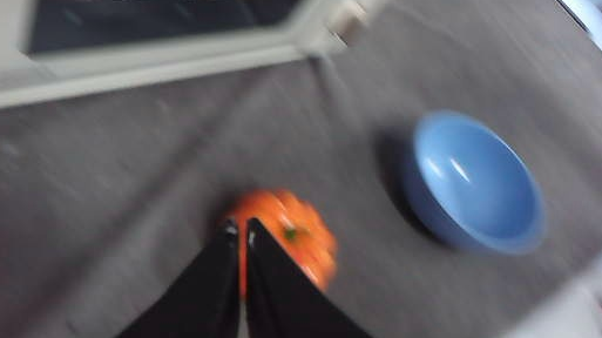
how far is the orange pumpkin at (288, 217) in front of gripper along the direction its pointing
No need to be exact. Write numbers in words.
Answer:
Twenty-one centimetres
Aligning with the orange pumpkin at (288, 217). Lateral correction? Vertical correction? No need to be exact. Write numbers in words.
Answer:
Three centimetres to the right / thirteen centimetres down
